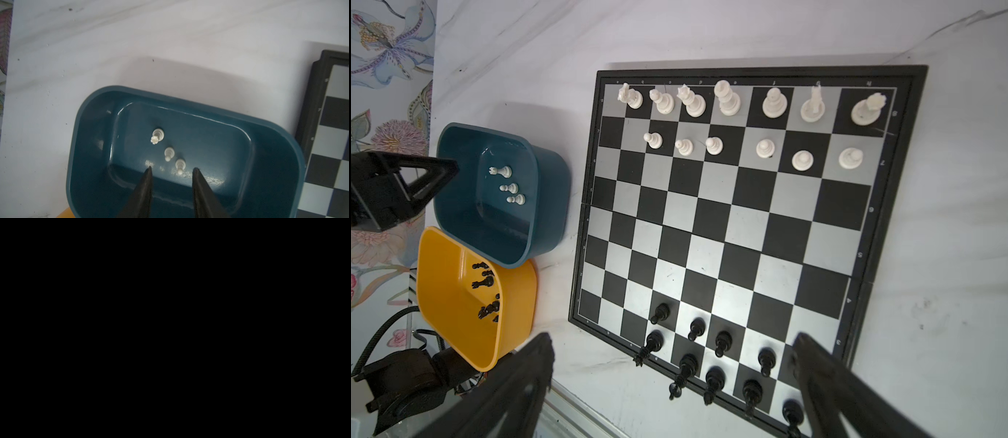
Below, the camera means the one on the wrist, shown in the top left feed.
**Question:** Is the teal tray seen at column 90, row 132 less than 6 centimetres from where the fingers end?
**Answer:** No

